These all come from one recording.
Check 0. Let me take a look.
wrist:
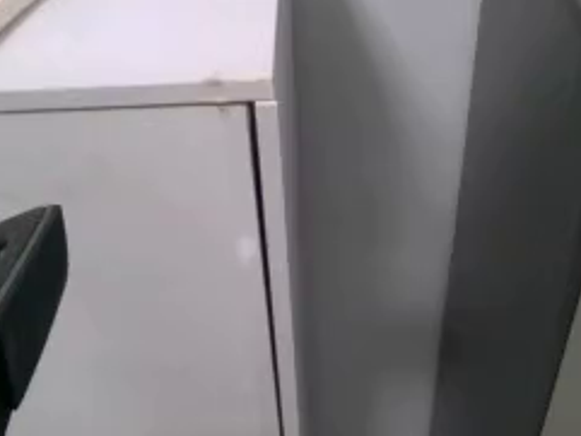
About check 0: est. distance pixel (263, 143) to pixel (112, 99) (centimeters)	8.6
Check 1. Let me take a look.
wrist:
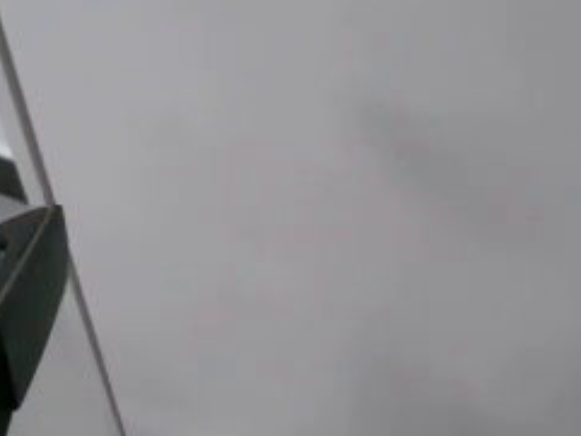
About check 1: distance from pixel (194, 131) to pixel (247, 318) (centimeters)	12.7
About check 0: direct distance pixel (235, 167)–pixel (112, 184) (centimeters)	7.3
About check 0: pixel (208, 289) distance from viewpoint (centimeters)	52.6
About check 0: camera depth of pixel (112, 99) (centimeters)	42.5
